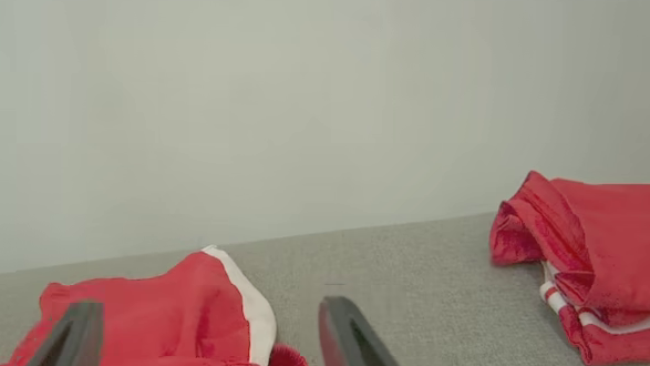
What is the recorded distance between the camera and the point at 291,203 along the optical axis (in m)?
0.686

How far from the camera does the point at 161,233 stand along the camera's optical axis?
2.278ft

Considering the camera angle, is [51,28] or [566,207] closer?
[566,207]

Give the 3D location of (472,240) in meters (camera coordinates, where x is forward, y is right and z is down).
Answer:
(0.450, 0.114, 0.046)

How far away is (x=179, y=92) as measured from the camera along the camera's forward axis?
0.647 m

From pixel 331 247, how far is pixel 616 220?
0.649ft

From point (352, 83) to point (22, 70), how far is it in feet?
1.269

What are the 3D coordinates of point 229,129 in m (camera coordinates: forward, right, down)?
(0.658, -0.113, -0.063)

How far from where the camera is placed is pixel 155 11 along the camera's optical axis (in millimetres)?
623

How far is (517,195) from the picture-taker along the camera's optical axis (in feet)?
1.379

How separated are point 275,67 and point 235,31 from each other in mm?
57

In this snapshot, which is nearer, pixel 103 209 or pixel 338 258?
pixel 338 258

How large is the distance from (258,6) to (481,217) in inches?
12.82

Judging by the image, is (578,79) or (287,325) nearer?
(287,325)

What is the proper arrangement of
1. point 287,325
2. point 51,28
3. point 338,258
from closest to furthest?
1. point 287,325
2. point 338,258
3. point 51,28

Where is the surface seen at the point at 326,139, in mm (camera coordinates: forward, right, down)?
(665, 0, -49)

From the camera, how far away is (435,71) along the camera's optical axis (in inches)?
25.51

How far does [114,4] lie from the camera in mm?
619

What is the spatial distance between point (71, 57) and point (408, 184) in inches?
16.56

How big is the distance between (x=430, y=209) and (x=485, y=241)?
9.78 inches

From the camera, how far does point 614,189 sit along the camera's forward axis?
421 millimetres

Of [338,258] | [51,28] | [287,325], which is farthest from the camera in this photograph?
[51,28]

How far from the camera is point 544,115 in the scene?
663mm
